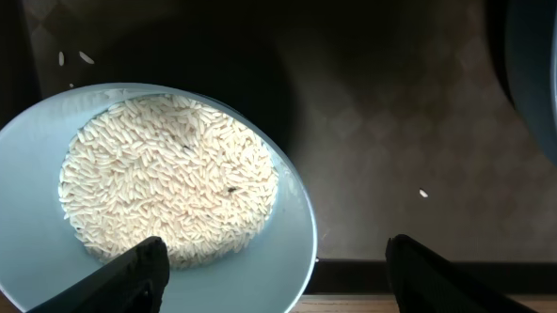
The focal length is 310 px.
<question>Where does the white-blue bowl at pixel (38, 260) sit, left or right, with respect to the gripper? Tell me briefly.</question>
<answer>My answer: left.</answer>
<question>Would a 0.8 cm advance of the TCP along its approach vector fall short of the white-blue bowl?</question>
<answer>yes</answer>
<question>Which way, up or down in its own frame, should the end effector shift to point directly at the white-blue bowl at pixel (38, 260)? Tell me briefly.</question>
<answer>It's down.</answer>
